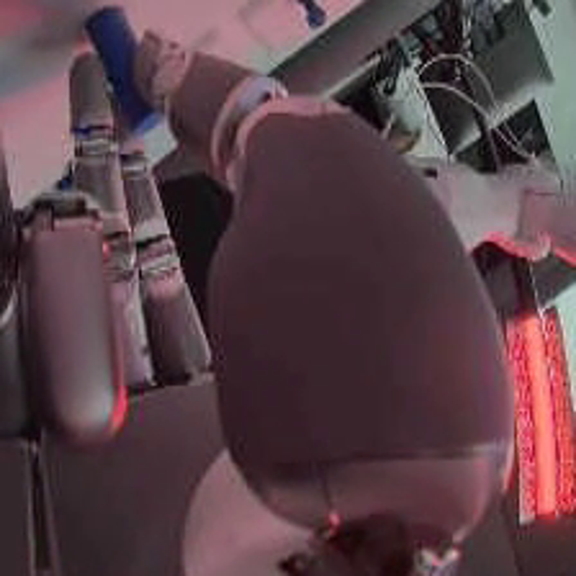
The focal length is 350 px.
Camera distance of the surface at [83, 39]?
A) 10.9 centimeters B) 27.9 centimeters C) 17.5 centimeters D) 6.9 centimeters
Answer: A
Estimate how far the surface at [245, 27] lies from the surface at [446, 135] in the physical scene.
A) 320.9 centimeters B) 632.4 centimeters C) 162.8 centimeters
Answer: C
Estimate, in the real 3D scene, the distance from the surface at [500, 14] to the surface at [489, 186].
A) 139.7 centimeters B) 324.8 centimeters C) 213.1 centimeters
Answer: A
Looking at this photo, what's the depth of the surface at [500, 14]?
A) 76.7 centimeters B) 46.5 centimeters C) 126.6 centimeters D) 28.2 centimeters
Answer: C
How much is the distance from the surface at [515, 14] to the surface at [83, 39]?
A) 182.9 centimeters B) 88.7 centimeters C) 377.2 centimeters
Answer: A
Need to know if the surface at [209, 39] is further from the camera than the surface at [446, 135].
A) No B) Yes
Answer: A
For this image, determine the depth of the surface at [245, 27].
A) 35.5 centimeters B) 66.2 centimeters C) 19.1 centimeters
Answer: C
